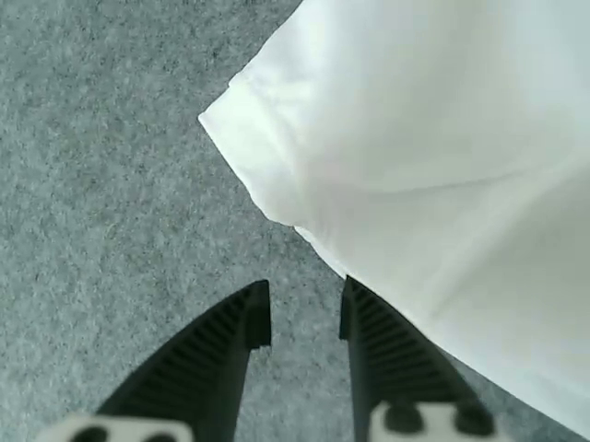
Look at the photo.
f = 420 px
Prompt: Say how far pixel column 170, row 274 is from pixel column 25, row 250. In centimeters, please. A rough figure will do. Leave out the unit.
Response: 11

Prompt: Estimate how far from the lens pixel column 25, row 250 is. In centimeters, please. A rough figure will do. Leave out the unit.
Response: 26

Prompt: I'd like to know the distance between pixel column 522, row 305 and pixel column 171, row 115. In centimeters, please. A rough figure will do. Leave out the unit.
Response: 18

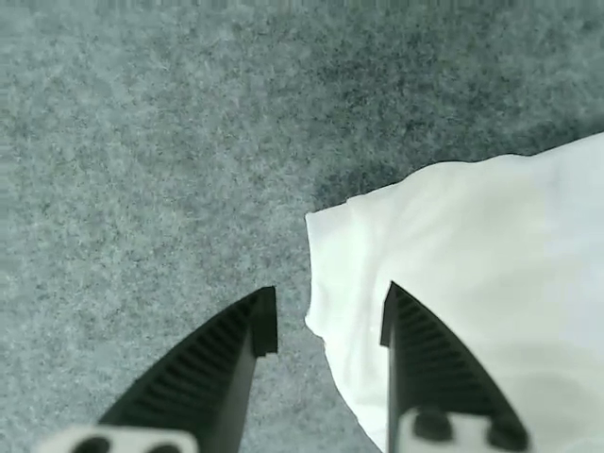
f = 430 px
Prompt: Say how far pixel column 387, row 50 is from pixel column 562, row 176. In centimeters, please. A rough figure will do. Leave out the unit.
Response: 9

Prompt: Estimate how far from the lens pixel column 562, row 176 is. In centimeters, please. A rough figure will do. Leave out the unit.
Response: 19

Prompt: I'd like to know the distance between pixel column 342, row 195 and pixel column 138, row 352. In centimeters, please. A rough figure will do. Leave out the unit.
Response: 13

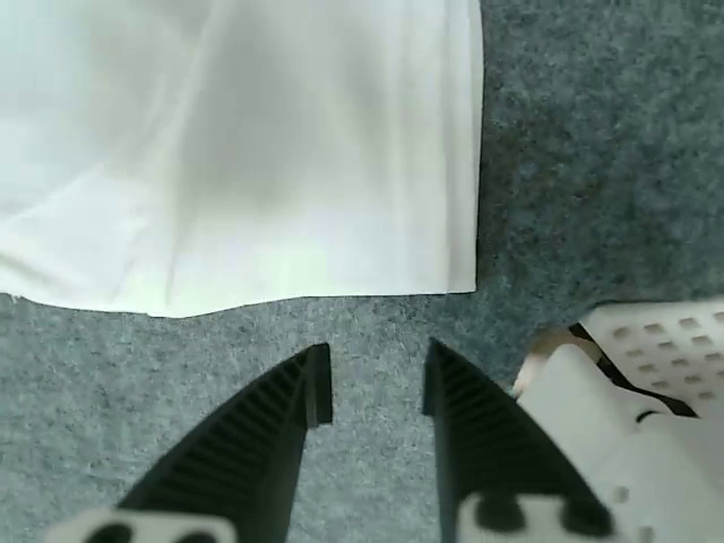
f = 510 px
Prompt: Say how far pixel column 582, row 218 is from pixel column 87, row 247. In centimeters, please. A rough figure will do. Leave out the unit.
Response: 17

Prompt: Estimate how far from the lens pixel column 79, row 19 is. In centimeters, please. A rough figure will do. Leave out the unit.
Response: 15

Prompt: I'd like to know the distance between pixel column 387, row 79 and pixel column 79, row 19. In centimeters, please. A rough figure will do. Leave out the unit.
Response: 9

